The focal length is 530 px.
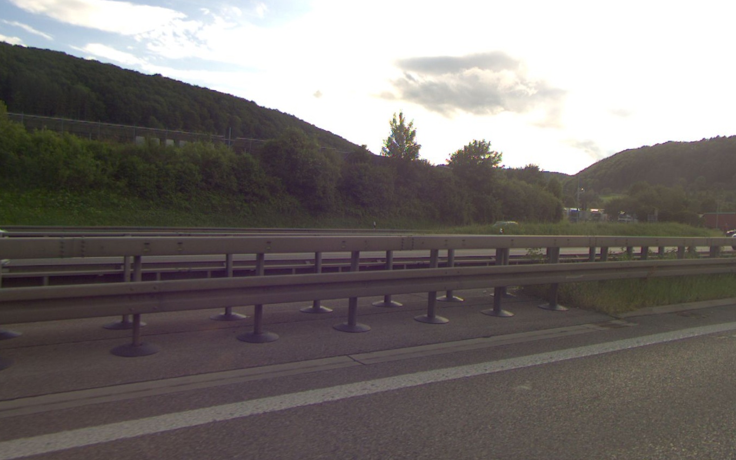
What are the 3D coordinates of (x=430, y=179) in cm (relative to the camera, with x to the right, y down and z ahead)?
(649, -506, 5523)

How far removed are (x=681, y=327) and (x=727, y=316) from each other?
173cm

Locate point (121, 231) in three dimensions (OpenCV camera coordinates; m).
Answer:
(-3.08, 0.01, 6.61)

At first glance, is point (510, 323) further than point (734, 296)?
No

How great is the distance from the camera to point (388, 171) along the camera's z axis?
167 feet

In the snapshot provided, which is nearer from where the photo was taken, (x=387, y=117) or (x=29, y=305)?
(x=29, y=305)

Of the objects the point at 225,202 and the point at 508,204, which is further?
the point at 508,204

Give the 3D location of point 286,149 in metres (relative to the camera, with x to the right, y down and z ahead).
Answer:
(-7.19, -6.79, 46.21)

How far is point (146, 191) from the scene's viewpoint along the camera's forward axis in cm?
3704

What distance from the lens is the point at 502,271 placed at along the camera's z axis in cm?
806

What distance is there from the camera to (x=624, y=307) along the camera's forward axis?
895 centimetres

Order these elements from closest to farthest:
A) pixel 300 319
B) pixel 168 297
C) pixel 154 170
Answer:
pixel 168 297, pixel 300 319, pixel 154 170

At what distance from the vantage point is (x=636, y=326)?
7636mm

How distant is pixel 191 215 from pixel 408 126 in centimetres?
2587

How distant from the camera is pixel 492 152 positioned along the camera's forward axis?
60716 mm

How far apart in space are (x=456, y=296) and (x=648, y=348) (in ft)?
11.3

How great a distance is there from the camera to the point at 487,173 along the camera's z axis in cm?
5955

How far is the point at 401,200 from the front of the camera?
173ft

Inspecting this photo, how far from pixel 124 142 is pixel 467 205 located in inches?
1302

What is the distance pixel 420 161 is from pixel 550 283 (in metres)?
47.9

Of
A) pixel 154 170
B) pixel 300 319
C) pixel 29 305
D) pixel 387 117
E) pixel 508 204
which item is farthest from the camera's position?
pixel 508 204

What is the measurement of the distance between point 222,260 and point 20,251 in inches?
112

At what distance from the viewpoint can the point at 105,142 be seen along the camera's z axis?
37731mm
